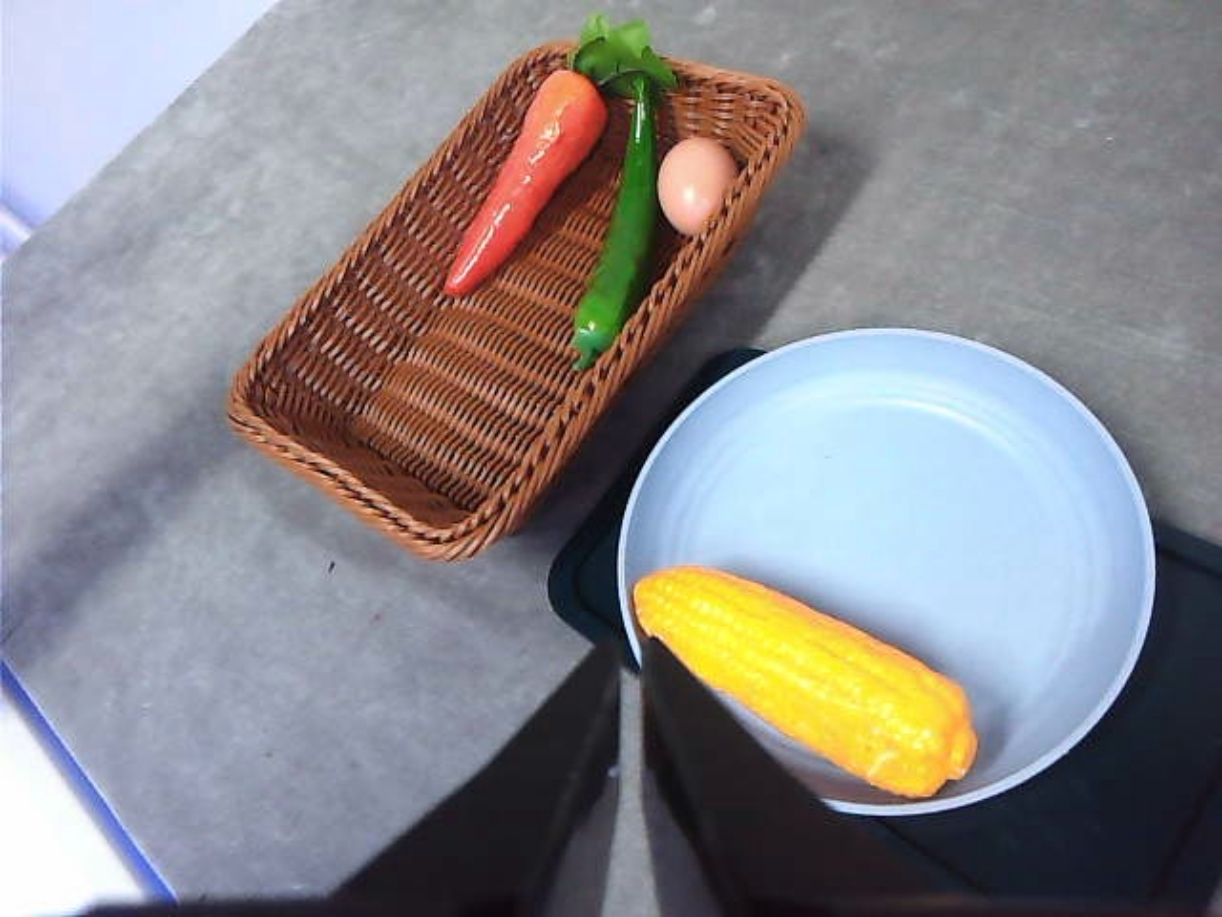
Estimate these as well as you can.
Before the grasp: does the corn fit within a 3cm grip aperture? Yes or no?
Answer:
no
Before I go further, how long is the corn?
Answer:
13.4cm
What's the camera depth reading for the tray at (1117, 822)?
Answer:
29.0cm
